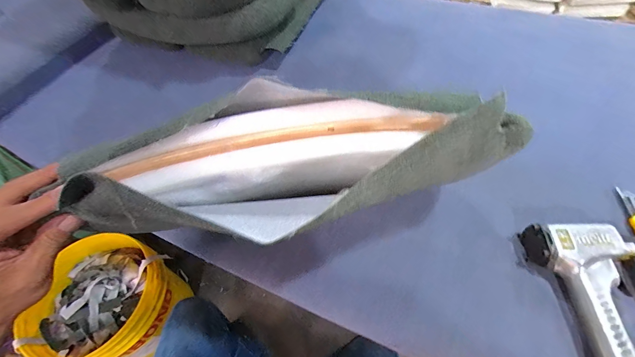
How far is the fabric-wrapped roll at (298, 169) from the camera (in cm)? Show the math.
Edge pixels: (98, 229), (503, 92)
Real span ≈ 35.0 cm
Span in the image = √((503 - 98)² + (229 - 92)²) = 428 px
Focal length ≈ 290 px
Distance from the camera = focal length · real span / span in the image = 290 · 35.0 / 428 = 23.7 cm
